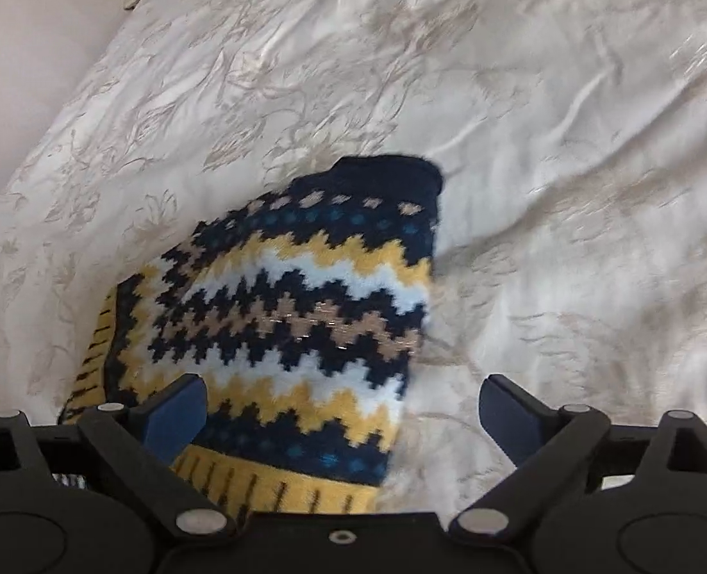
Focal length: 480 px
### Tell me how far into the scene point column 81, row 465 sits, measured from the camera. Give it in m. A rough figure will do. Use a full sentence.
The distance between the camera and point column 81, row 465 comes out to 0.08 m.

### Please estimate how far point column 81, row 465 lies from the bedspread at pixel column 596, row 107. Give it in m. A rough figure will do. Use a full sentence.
The 3D distance between point column 81, row 465 and the bedspread at pixel column 596, row 107 comes to 0.26 m.

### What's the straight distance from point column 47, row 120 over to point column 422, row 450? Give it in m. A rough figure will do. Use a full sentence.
From point column 47, row 120 to point column 422, row 450 it is 1.54 m.

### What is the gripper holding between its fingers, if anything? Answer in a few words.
Nothing is held

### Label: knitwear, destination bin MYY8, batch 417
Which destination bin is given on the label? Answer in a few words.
Bin MYY8

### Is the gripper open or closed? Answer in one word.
Open

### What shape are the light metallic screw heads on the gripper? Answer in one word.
Round

